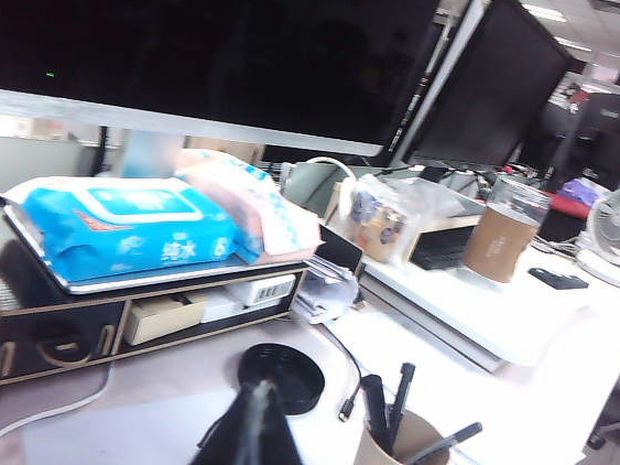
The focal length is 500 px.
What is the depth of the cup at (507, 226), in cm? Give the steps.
Actual size ≈ 18.3 cm
Edge pixels: (485, 275), (526, 185)
Apparent size = √((526 - 485)² + (275 - 185)²) = 99 px
Distance = focal length · actual size / apparent size = 500 · 18.3 / 99 = 92.4 cm
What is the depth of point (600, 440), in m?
1.996
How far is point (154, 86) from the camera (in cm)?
44.3
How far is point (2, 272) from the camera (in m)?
0.398
